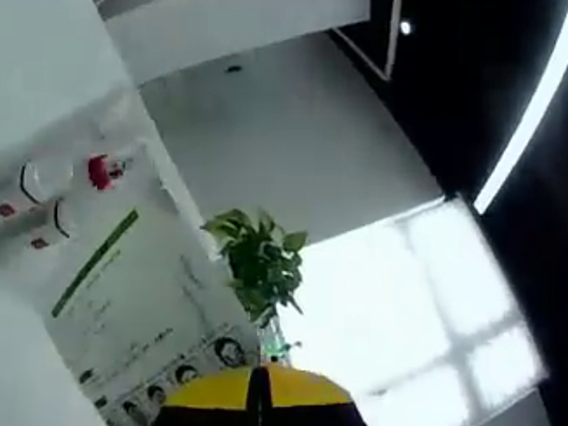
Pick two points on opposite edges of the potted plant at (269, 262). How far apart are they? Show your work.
Actual size ≈ 31.4 cm
Edge pixels: (247, 215), (289, 304)
Size in the image = sqrt((289 - 247)^2 + (304 - 215)^2) = 98 px
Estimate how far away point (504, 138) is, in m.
2.11
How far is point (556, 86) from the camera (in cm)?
123.3
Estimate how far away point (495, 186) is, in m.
1.99
